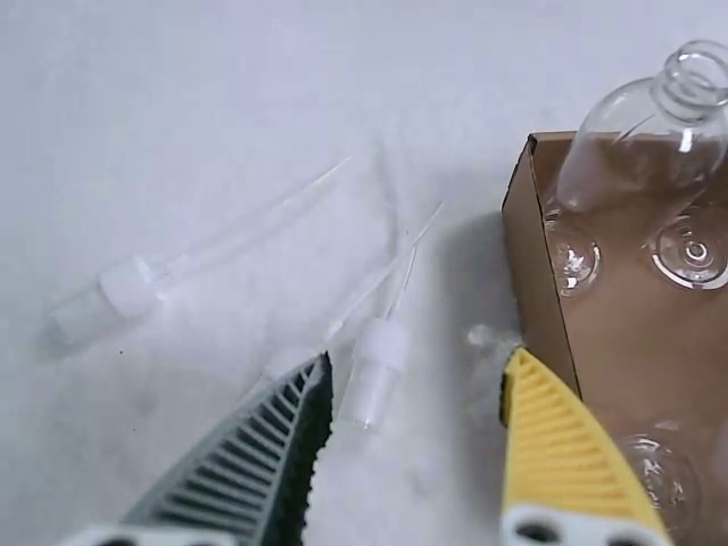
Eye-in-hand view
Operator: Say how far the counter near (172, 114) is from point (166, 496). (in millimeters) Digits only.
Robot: 229
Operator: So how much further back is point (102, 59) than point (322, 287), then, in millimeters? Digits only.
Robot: 61
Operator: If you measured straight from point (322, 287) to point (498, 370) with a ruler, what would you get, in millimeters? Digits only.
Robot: 81
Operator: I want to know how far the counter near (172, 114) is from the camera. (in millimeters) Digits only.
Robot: 267
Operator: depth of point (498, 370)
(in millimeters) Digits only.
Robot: 206
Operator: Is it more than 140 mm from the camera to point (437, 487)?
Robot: yep
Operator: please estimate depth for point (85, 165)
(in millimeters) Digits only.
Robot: 252
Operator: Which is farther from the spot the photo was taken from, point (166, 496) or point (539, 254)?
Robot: point (539, 254)
